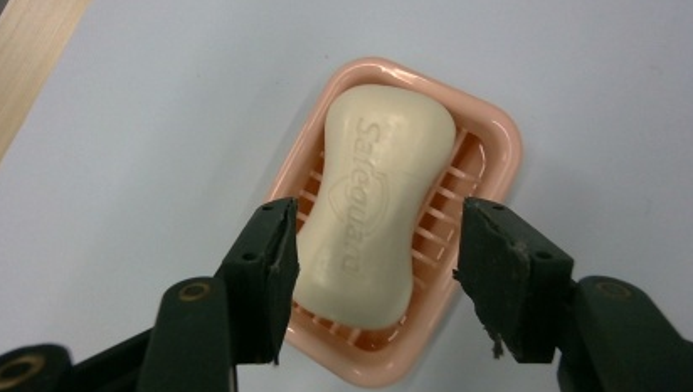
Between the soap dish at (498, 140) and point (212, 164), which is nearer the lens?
The soap dish at (498, 140) sits closer.
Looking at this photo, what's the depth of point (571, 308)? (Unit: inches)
The depth is 2.7 in.
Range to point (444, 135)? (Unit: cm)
Around 13.7 cm.
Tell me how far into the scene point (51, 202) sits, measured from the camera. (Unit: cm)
Roughly 21.9 cm.
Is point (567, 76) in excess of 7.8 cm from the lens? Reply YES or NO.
YES
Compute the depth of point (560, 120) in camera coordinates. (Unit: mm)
About 163 mm.
